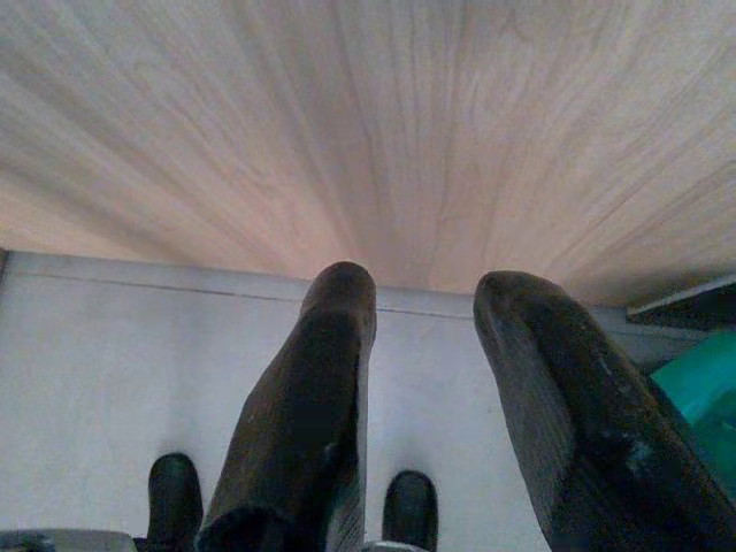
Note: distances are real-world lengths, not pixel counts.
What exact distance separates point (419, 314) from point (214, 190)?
0.379 metres

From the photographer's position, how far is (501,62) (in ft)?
0.587

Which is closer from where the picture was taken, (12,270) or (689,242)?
(689,242)

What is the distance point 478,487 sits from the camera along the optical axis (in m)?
0.592

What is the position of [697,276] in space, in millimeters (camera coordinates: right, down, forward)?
(309, 8, 432)

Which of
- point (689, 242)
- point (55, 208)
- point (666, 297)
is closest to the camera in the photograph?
point (689, 242)

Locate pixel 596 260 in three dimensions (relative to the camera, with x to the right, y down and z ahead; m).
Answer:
(0.207, -0.007, 0.418)

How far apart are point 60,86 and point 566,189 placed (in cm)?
28.1

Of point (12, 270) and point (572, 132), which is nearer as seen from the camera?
point (572, 132)

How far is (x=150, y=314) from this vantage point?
0.691m

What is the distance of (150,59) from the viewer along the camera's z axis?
0.201 metres

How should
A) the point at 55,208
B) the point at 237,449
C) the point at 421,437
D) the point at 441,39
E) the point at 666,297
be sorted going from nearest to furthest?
the point at 237,449
the point at 441,39
the point at 55,208
the point at 666,297
the point at 421,437

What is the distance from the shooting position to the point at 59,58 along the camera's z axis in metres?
0.207

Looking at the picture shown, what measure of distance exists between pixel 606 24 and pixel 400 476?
22.93 inches

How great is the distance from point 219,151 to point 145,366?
0.500 meters

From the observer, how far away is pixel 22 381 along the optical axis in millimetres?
683

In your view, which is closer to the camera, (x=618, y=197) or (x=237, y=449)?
(x=237, y=449)

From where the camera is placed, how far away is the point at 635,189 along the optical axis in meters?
0.270

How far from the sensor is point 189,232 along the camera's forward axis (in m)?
0.482

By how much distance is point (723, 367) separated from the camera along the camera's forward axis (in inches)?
13.66

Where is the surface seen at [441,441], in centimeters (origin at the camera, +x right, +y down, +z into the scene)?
(9.7, 22.9, 61.1)

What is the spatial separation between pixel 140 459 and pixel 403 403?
0.373m

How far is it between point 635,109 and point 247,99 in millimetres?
175
